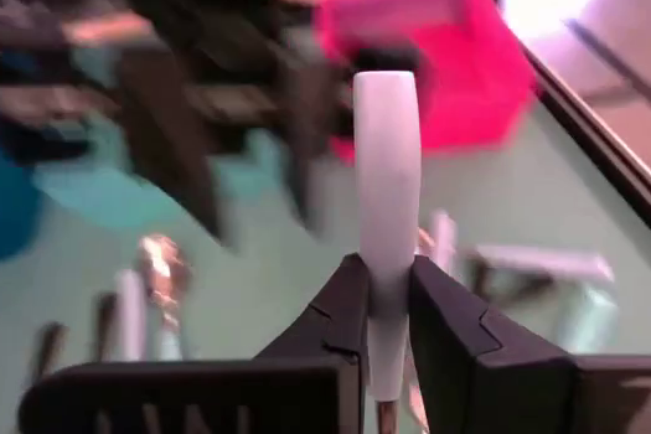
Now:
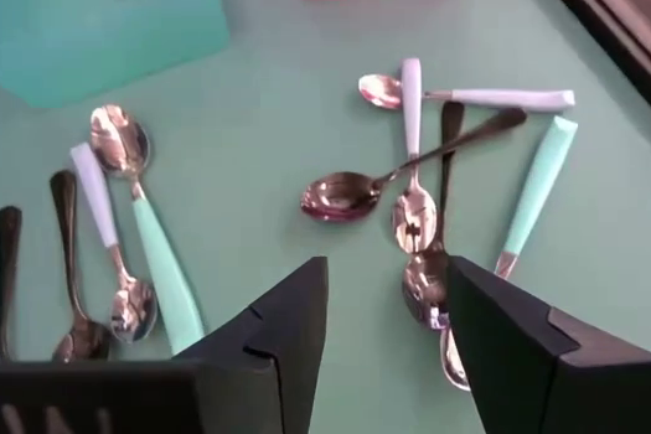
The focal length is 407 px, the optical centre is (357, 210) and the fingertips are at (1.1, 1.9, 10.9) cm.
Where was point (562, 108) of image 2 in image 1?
[593, 274]
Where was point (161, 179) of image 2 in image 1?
[195, 313]
